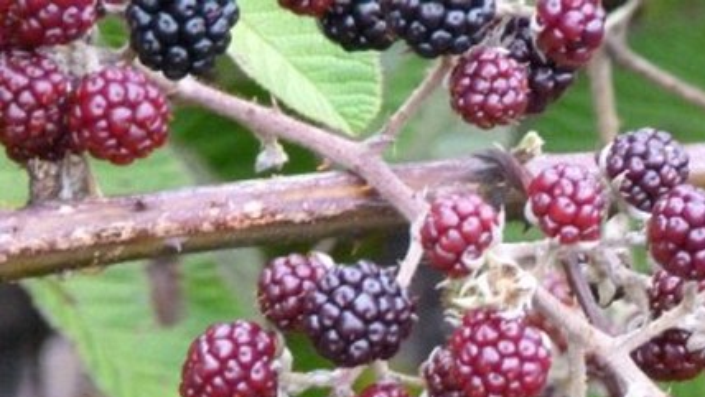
Out of the berry cluster stem at [307, 137] and the green leaf at [160, 358], which is closer in? Answer in a sentence. Depth-wise, of the berry cluster stem at [307, 137] and the green leaf at [160, 358], the nearer is the berry cluster stem.
Judge whether the spot at [20, 30] lies more than 700 millimeters away from the camera. no
How far from the camera would you say the spot at [430, 4] is? Answer in a sentence. The range from the camera to the spot at [430, 4] is 421 millimeters.
From the viewpoint of this shot, is the spot at [621, 182] under 830 millimeters away? yes
